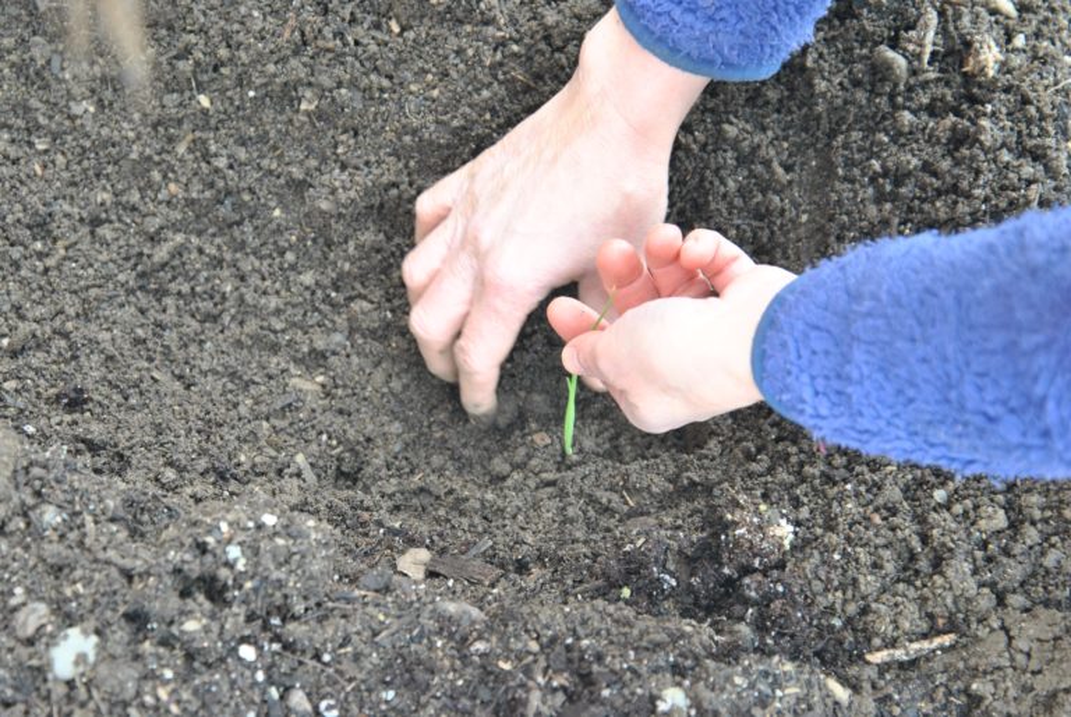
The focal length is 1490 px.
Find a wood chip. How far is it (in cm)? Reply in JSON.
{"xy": [911, 650], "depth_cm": 69.6}
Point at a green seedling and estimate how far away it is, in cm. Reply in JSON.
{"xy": [572, 392], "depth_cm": 78.9}
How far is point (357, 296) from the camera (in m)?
0.844
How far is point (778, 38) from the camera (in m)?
0.725
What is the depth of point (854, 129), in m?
0.795
